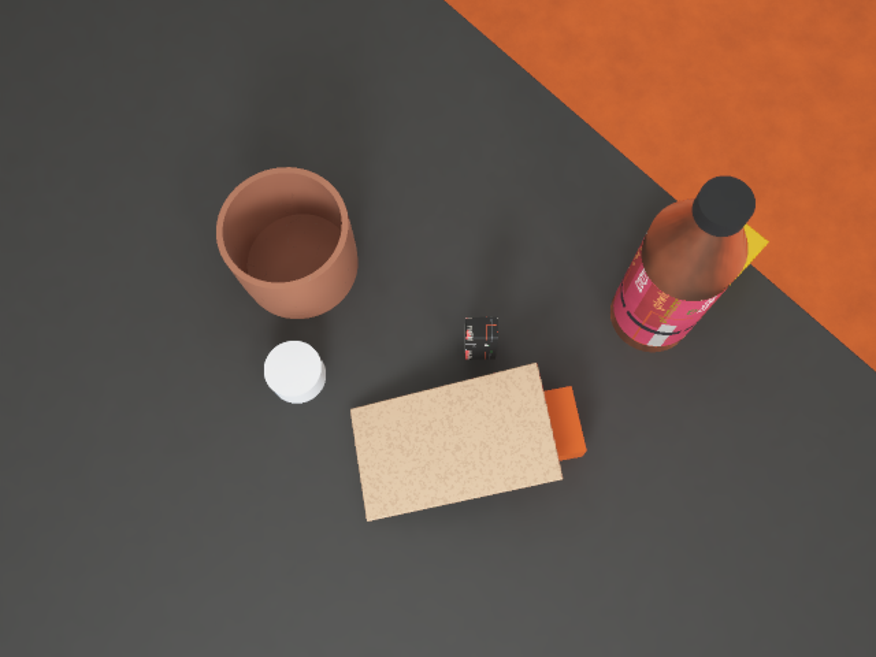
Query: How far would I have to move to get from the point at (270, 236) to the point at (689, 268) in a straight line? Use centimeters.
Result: Approx. 32.1 centimetres
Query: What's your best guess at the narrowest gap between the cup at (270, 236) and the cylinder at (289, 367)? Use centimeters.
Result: Approx. 2.3 centimetres
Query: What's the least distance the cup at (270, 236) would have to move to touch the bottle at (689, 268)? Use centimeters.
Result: Approx. 19.2 centimetres
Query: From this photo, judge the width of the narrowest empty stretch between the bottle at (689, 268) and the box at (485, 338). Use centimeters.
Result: Approx. 8.8 centimetres
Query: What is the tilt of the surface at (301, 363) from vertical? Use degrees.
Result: Approx. 90 degrees
